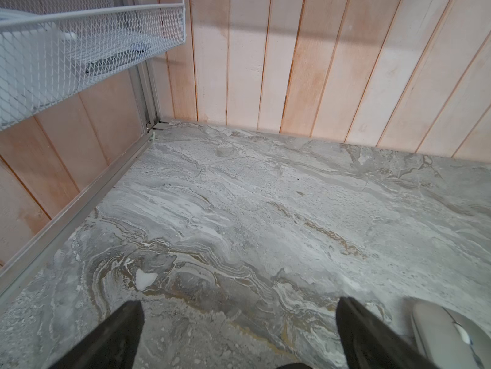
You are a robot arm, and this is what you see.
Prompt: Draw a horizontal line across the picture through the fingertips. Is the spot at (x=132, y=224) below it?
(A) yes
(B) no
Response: (B) no

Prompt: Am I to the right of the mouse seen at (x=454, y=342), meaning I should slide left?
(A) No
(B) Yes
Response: (A) No

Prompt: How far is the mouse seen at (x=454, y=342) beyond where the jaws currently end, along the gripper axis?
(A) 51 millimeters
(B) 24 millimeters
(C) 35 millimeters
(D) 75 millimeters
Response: (C) 35 millimeters

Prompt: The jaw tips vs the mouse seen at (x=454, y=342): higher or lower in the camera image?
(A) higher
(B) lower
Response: (A) higher

